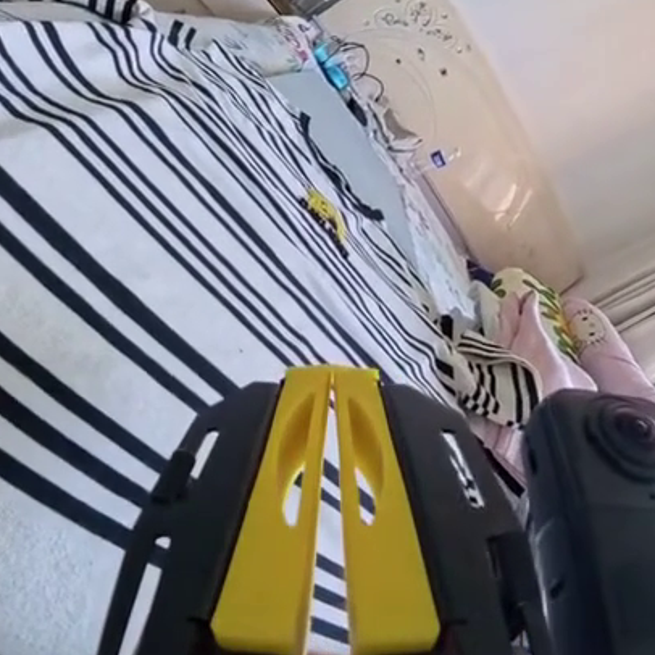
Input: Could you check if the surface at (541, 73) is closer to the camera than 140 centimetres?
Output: No
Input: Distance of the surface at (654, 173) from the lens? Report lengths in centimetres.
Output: I'd say 207 centimetres.
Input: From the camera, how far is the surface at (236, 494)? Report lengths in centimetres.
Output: Depth: 8 centimetres.
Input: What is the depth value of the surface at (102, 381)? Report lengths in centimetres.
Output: That's 15 centimetres.
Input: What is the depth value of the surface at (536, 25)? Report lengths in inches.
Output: Around 68 inches.
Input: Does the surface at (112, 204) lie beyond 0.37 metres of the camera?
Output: No
